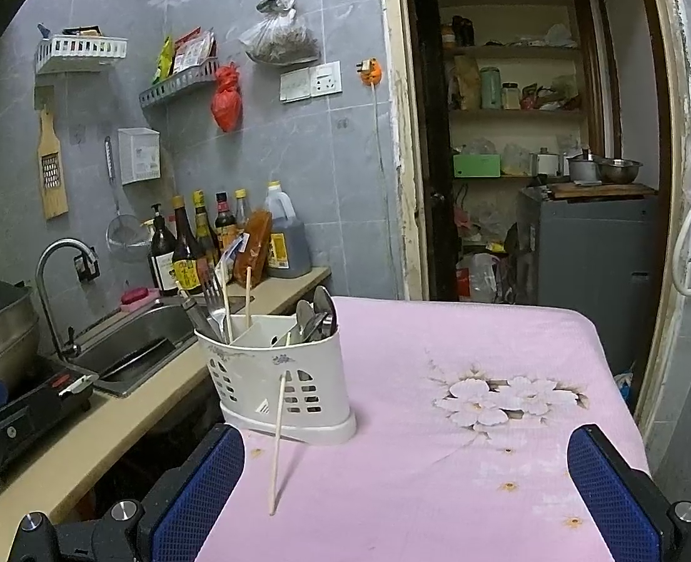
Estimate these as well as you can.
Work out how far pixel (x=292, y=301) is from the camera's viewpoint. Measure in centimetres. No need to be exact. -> 88
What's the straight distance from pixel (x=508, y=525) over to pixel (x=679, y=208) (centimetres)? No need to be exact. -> 90
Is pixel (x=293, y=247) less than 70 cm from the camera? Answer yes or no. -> No
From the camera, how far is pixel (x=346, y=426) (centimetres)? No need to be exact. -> 40
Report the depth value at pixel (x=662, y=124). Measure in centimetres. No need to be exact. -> 69
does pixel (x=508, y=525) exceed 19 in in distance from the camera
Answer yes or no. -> No
